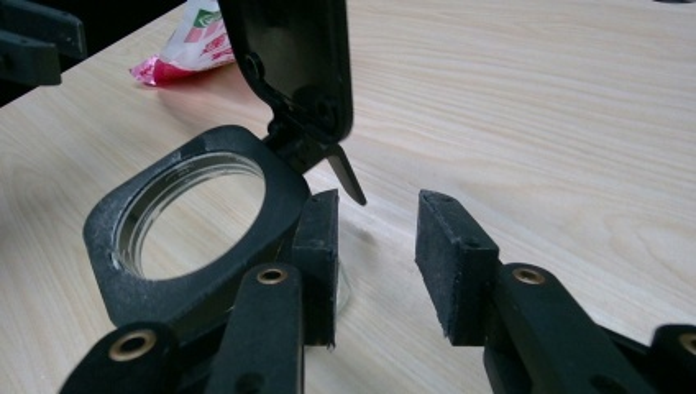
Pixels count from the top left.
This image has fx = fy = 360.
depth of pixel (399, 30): 13.4 inches.
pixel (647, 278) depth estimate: 6.3 inches.
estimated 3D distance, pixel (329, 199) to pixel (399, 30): 11.6 inches.
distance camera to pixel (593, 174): 7.8 inches.
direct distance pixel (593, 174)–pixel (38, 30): 12.8 inches.
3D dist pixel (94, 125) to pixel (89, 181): 3.4 inches.
